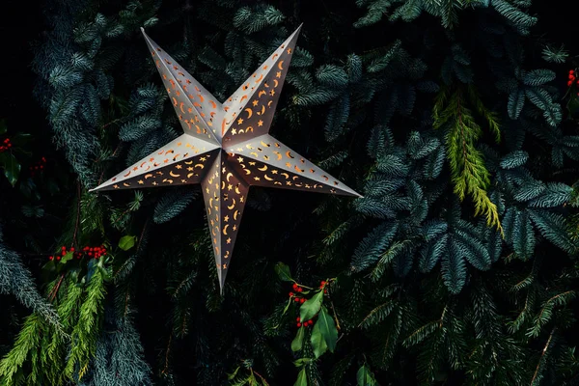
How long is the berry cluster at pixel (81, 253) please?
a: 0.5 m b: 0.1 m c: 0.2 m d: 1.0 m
b
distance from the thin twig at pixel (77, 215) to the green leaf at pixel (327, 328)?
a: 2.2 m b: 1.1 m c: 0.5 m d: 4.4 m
c
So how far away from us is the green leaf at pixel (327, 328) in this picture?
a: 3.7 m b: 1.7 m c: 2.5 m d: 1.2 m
b
